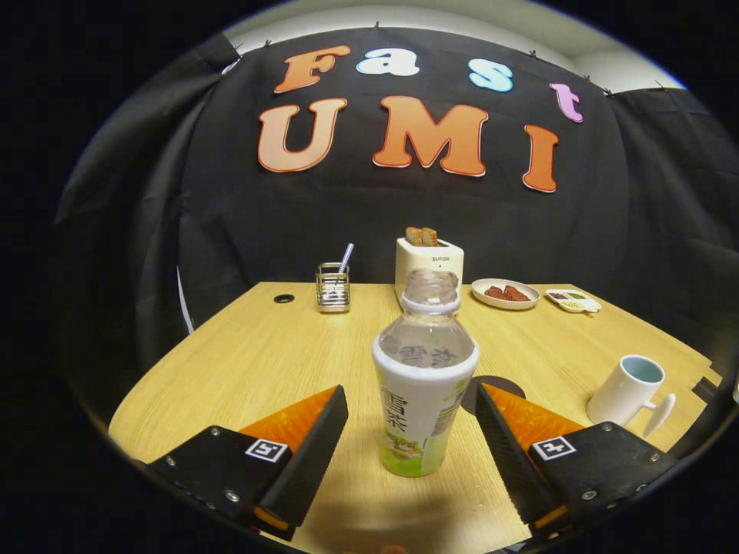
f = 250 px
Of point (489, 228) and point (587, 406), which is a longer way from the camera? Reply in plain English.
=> Between point (489, 228) and point (587, 406), the object deeper in the scene is point (489, 228).
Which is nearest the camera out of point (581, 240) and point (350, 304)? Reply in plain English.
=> Point (581, 240) and point (350, 304) differ in depth, and the closer of them is point (350, 304).
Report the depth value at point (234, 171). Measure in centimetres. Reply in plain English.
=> The distance from the camera to point (234, 171) is 67.9 cm.
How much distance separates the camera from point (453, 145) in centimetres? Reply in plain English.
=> The distance from the camera to point (453, 145) is 66.3 cm.
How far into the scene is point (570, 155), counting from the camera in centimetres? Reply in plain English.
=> The distance from the camera to point (570, 155) is 66.2 cm.
